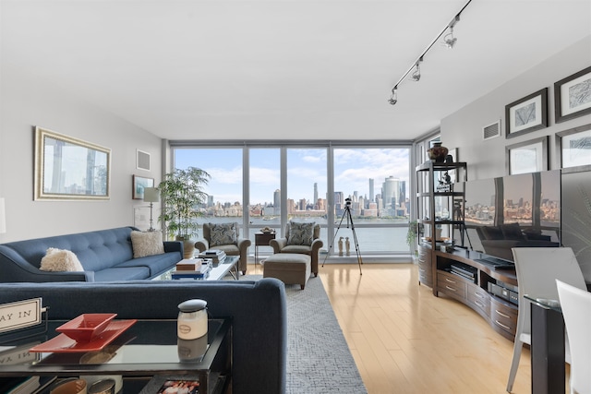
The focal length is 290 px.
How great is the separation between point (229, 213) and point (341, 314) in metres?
3.59

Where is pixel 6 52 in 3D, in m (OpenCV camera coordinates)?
(-2.50, -1.26, 2.50)

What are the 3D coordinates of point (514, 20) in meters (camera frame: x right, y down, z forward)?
(1.62, -1.30, 2.12)

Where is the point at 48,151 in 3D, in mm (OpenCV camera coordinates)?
(-2695, -494, 3143)

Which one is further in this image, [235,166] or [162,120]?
[235,166]

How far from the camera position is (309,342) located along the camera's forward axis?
257 centimetres

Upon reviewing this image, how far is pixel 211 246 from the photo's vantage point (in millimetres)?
5023

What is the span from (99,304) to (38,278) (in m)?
1.69

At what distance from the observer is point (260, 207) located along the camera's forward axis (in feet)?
20.0

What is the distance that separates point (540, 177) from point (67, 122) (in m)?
5.00

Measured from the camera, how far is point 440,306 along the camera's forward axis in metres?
3.45

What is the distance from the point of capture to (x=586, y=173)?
2.26 m

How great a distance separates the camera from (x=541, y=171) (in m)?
2.71

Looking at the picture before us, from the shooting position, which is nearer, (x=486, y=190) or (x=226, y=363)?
(x=226, y=363)

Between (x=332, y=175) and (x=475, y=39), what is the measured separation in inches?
154

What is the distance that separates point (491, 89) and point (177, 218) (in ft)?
17.5

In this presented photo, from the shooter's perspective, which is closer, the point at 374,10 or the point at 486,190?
the point at 374,10

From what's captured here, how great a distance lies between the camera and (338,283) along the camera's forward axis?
14.6 feet

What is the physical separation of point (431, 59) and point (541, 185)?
4.87ft

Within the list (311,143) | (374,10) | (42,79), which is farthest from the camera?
(311,143)

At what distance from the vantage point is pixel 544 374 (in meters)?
1.51

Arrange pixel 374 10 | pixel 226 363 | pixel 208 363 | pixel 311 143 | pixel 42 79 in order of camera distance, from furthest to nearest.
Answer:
pixel 311 143 → pixel 42 79 → pixel 374 10 → pixel 226 363 → pixel 208 363

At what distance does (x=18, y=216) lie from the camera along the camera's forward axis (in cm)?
283
